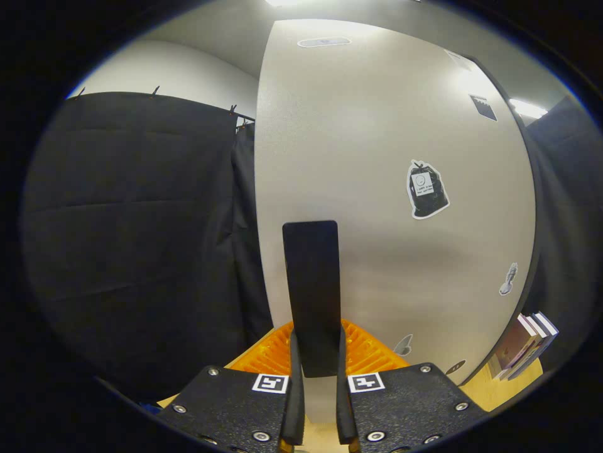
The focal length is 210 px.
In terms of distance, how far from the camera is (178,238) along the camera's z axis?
82.2 centimetres

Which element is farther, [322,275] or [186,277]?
[186,277]

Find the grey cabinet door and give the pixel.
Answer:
(392, 189)

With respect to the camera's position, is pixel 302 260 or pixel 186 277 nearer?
pixel 302 260

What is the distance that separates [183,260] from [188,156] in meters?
0.578

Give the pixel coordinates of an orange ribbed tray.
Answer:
(267, 352)

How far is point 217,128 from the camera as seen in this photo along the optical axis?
3.330ft

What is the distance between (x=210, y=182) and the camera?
98.8 centimetres

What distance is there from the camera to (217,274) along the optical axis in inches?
37.98

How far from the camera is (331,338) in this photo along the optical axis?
123 mm

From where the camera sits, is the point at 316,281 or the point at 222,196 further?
the point at 222,196

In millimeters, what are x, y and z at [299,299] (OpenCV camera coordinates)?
(-2, 53, 125)

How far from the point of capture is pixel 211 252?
959mm

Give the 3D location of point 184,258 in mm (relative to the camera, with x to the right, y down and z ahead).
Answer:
(-545, 163, 837)

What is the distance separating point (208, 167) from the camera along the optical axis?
3.212 ft

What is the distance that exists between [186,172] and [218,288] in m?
0.686

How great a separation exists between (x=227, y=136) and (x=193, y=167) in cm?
34.4

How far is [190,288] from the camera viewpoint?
0.833m
